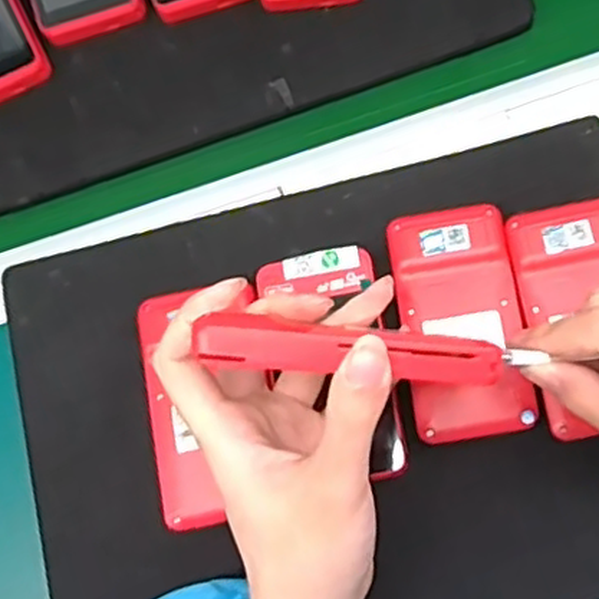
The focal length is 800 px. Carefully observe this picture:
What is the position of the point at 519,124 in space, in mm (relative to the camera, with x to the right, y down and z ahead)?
(129, -102, 450)

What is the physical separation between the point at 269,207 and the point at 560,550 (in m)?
0.24

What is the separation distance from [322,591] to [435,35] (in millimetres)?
318

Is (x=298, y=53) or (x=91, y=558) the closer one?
(x=91, y=558)

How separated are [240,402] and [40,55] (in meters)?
0.28

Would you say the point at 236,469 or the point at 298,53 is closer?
the point at 236,469

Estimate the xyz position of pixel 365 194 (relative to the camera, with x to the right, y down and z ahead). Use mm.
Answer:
(39, -59, 450)

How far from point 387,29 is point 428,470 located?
258 mm

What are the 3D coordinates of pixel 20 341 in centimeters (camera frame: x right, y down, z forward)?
(-14.9, 2.3, 46.3)

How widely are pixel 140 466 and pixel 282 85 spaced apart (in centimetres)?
23.0

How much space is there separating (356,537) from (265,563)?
0.132 feet

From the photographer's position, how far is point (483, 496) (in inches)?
15.49

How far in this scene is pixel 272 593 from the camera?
322 mm

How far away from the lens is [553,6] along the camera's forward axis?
1.03 metres

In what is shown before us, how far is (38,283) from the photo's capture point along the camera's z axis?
1.527 ft

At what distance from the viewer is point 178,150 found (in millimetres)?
484

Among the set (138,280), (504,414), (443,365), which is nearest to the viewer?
(443,365)

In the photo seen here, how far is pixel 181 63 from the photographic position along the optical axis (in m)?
0.49

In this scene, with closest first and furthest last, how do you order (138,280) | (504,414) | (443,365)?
(443,365) < (504,414) < (138,280)

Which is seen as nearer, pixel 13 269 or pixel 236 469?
pixel 236 469

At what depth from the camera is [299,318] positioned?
0.35 meters

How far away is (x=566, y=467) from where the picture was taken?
1.270 feet

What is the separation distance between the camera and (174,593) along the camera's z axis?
1.271 ft
